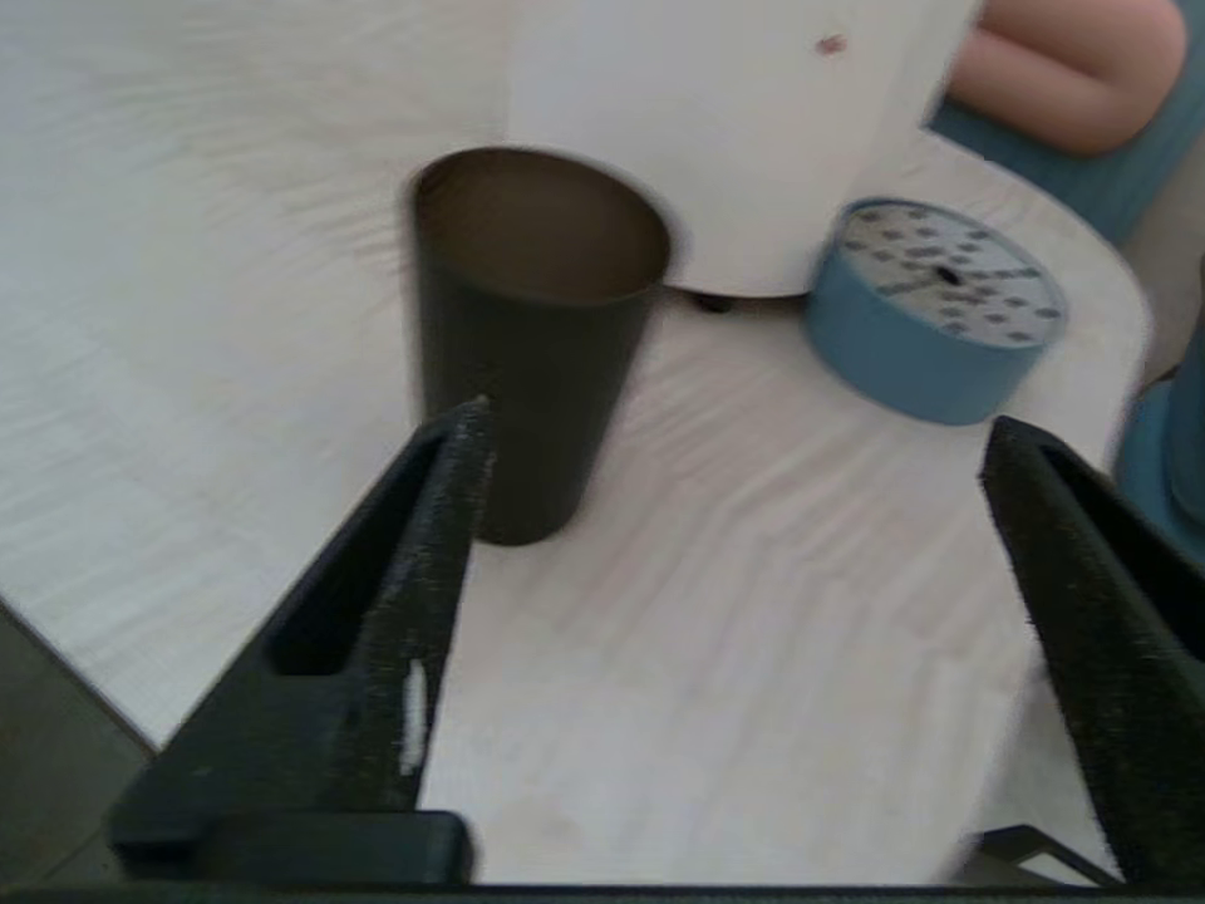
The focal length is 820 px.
Would the dark cup make it through a 20 cm-wide passage?
yes
In the real world, how long is the dark cup? Tell me briefly.
12.7 cm end to end.
